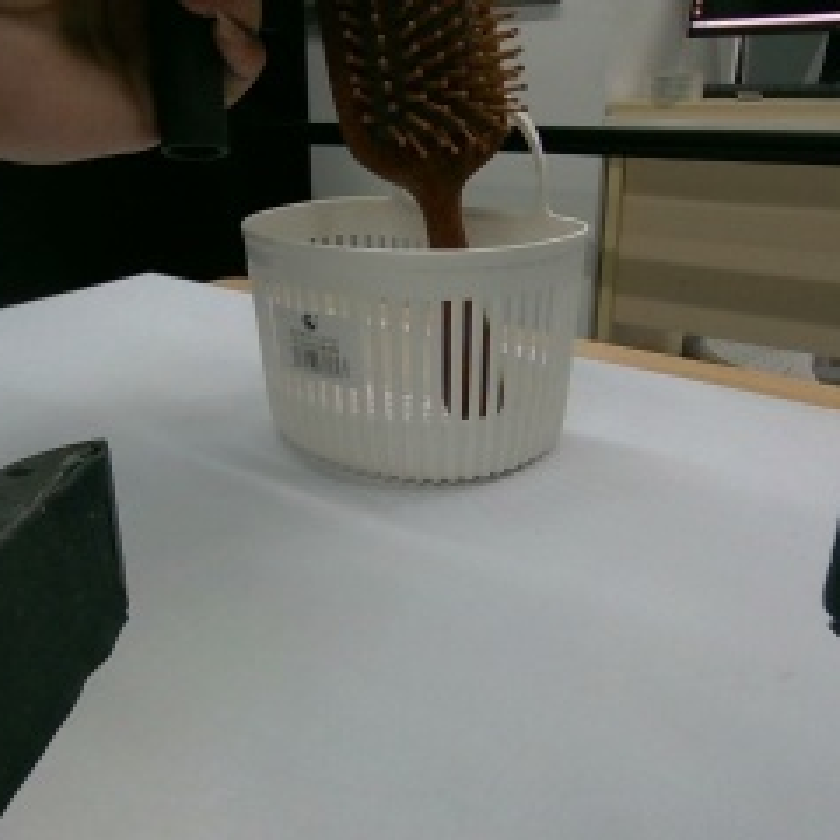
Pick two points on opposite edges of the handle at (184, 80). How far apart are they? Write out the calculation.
Actual span ≈ 2.4 cm
Edges: (151, 83), (221, 77)
Apparent span = √((221 − 151)² + (83 − 77)²) = 70 px
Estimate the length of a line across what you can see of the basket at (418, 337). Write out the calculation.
Actual span ≈ 14.8 cm
Edges: (268, 383), (585, 270)
Apparent span = √((585 − 268)² + (383 − 270)²) = 337 px
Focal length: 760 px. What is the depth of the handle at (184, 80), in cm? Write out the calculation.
Depth = focal length × actual span ÷ apparent span = 760 × 2.4 ÷ 70 = 26.1 cm
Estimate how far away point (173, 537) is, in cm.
29.3
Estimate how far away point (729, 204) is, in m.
1.346
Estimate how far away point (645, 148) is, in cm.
111.6
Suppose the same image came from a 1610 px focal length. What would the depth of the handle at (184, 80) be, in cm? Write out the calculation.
Depth = focal length × actual span ÷ apparent span = 1610 × 2.4 ÷ 70 = 55.2 cm
